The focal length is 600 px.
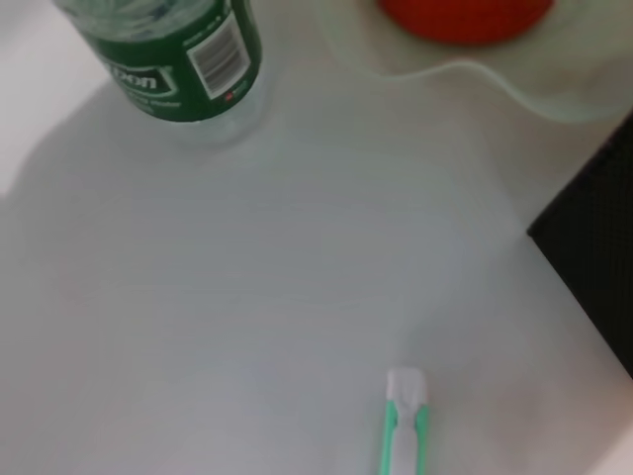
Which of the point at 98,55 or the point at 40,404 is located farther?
the point at 40,404

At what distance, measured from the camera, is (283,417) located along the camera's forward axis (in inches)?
8.91

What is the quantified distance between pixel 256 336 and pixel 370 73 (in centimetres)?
12.4

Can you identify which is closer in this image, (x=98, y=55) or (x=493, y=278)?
(x=98, y=55)

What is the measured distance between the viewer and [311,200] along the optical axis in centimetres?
25.0

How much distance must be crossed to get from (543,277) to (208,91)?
0.15m

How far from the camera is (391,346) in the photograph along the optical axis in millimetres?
231

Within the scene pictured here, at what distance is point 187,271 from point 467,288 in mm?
112

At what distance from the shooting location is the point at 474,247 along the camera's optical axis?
240 millimetres

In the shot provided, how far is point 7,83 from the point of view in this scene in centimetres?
27.2

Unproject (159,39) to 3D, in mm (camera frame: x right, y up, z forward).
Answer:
(-50, 61, 183)

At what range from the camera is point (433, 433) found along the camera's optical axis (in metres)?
0.22

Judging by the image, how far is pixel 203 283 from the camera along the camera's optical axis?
0.794 feet

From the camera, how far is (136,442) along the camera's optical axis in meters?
0.23

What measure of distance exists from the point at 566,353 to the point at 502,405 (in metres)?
0.03

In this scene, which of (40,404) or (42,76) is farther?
(42,76)

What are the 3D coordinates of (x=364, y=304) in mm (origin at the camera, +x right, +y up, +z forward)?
(16, -26, 236)

